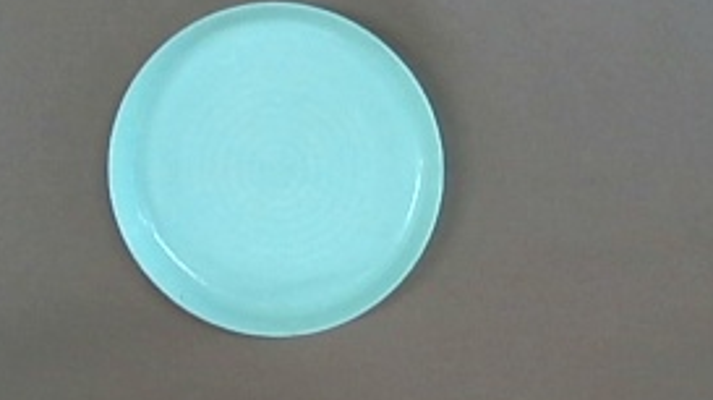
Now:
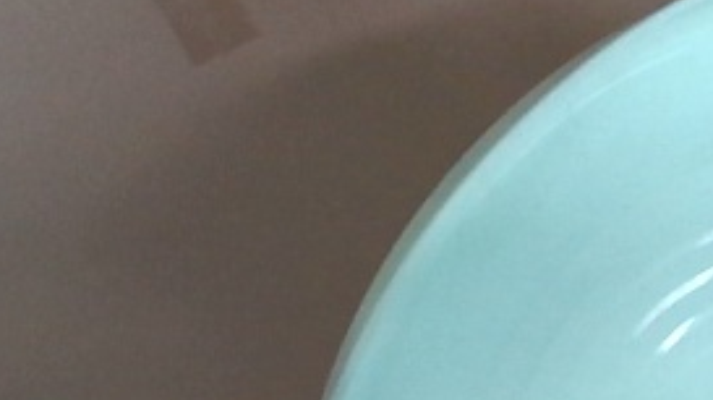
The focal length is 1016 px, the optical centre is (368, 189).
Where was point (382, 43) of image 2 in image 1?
out of view
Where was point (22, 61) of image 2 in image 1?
out of view
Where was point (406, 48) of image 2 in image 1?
out of view
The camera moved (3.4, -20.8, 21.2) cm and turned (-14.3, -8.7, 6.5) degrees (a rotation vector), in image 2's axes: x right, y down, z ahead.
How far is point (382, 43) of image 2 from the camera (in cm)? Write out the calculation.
Same point in image 1: out of view, so can't triangulate
Depth by eye ≈ 30.5 cm
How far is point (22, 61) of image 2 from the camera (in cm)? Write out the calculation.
Same point in image 1: out of view, so can't triangulate
Depth by eye ≈ 32.0 cm
